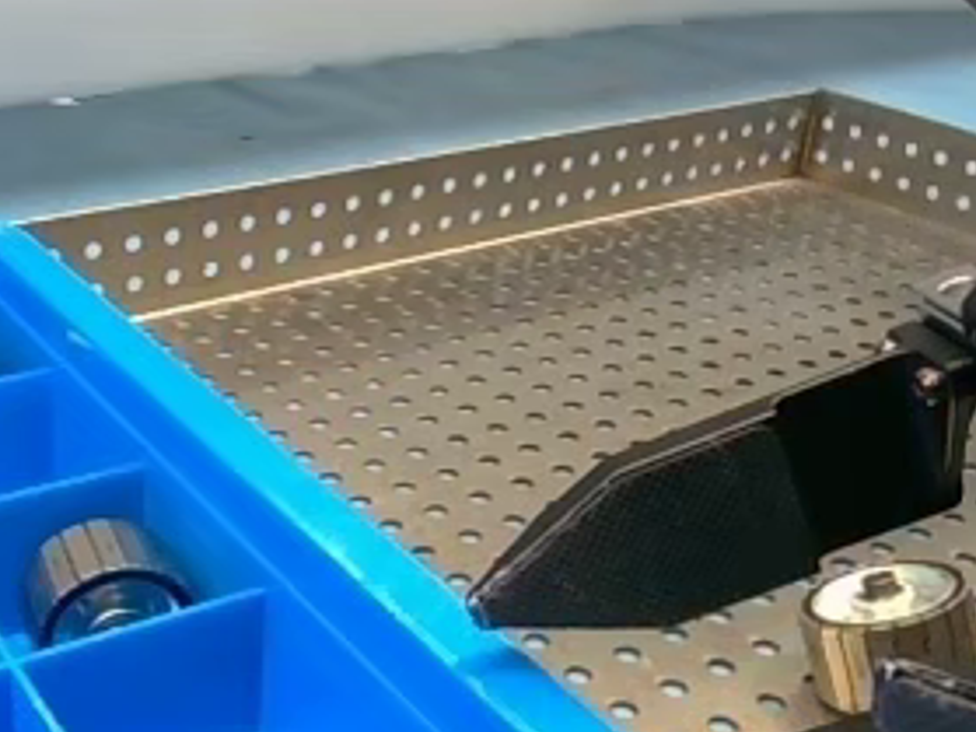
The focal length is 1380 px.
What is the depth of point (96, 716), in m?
0.253
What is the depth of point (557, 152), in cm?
55.2
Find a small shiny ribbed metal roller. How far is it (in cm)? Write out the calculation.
Location: (876, 614)
Opposite edges: (810, 651), (974, 616)
Apparent span = √((974 − 810)² + (651 − 616)²) = 168 px
Actual span ≈ 3.3 cm
Distance = focal length × actual span ÷ apparent span = 1380 × 3.3 ÷ 168 = 27.1 cm
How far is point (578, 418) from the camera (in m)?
0.433
